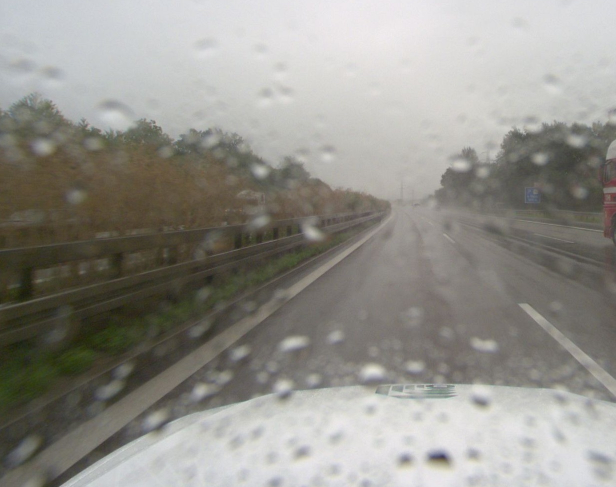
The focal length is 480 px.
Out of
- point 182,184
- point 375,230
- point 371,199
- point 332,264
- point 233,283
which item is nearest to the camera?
point 233,283

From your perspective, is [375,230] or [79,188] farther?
[375,230]

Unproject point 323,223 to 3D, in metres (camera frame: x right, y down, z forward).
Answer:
(0.87, -0.94, 22.49)

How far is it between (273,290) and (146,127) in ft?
266

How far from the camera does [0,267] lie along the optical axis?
4.52 metres

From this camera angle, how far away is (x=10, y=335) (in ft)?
14.4

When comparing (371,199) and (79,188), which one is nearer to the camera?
(79,188)

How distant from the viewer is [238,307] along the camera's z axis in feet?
24.9

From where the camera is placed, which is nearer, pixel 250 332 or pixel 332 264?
pixel 250 332

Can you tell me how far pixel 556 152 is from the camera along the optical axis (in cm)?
5539

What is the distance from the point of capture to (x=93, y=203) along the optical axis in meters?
7.16

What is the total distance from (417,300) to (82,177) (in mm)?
4829

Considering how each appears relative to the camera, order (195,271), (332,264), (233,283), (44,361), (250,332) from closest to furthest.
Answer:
(44,361) < (250,332) < (195,271) < (233,283) < (332,264)

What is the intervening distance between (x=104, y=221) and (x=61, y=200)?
1.56m

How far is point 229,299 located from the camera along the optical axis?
769 centimetres

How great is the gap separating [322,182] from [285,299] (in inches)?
643

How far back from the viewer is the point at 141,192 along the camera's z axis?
7.05m

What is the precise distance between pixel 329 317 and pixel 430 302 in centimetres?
163

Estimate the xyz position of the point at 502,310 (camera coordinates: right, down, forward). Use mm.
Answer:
(2732, 932, 6452)

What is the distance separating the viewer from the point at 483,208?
6034 centimetres

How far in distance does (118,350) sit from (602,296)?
6.52 meters

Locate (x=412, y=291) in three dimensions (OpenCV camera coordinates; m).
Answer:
(1.86, 0.82, 8.32)

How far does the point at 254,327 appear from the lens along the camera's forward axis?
6.68 metres
